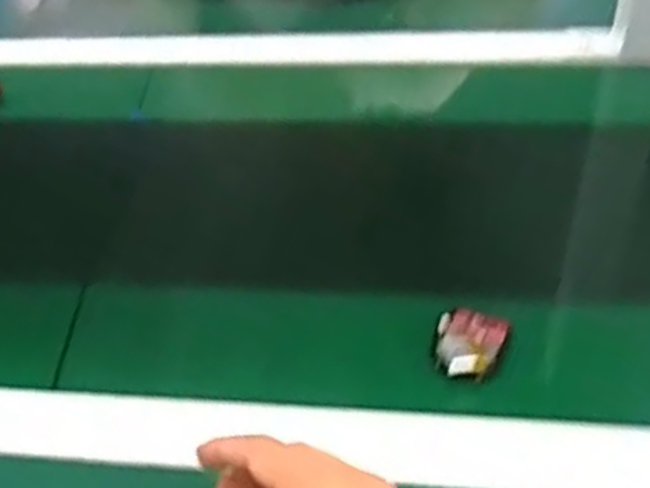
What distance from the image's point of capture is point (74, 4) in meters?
0.920

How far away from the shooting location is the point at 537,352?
0.549 m

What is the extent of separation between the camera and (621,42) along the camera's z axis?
796 millimetres

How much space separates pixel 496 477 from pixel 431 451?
0.033m

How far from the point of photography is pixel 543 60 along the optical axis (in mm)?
826

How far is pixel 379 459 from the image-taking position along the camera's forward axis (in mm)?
485

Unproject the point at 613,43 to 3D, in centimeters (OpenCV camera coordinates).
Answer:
(22.9, -16.4, 80.2)

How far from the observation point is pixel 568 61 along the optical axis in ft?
2.679

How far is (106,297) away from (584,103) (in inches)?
19.23

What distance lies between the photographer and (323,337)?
1.768 feet

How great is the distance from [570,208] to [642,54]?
175 millimetres

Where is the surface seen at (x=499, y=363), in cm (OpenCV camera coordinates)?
(9.4, 6.6, 54.5)

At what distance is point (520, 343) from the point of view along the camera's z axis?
550 millimetres

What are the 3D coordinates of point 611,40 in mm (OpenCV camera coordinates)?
(228, -167, 802)

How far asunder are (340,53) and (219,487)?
49.7 centimetres

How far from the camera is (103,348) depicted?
0.538m

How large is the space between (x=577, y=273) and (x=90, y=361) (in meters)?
0.549
